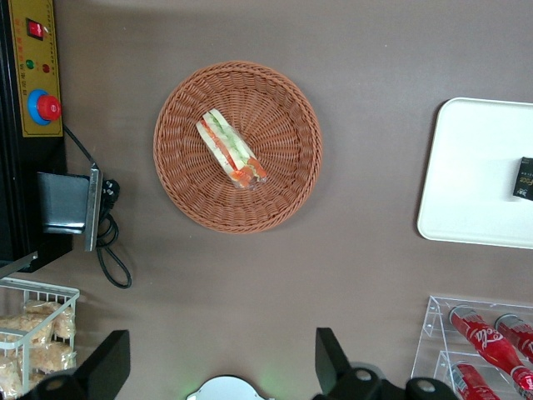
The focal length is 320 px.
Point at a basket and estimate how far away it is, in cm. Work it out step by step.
Location: (283, 192)
Opposite edges: (237, 62), (237, 233)
Apparent size = 233 − 62 = 171 px
Real size ≈ 29.2 cm
Depth = focal length × real size ÷ apparent size = 320 × 29.2 ÷ 171 = 54.6 cm
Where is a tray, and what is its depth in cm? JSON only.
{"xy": [466, 184], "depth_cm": 60.3}
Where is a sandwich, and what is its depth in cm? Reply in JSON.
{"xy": [231, 150], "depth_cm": 50.4}
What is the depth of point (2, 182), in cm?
47.8
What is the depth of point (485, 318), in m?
0.663
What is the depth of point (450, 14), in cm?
54.4
